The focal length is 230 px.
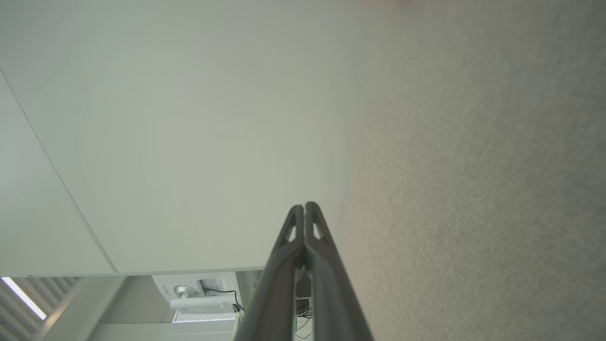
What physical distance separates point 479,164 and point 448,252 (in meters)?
0.070

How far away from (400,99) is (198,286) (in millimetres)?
1358

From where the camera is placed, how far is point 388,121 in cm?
26.9

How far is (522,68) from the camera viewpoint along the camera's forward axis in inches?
4.56

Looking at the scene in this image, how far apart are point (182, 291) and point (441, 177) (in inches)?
56.97

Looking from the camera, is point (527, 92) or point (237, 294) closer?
point (527, 92)

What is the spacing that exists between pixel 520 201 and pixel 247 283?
1.242m

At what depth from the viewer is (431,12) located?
7.30 inches

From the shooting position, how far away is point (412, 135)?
8.48 inches

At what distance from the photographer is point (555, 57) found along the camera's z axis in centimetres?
10.0

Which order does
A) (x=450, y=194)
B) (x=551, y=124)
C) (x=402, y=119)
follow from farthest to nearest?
(x=402, y=119) > (x=450, y=194) > (x=551, y=124)

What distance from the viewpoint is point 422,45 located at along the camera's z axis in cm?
19.9

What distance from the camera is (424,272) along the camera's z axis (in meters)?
0.209

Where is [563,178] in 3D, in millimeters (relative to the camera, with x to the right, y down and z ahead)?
(118, -5, 100)

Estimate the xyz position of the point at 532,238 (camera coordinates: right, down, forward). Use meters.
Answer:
(0.117, 0.025, 0.114)

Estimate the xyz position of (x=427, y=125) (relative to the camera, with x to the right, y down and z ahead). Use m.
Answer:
(0.104, -0.053, 0.192)

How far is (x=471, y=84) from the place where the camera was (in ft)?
0.489

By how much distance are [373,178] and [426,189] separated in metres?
0.142

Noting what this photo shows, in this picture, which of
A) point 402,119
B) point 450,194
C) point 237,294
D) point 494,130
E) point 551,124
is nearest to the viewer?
point 551,124

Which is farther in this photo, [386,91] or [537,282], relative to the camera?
[386,91]

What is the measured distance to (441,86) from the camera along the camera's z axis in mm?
176

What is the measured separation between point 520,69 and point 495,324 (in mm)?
146

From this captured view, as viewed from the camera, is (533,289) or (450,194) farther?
(450,194)
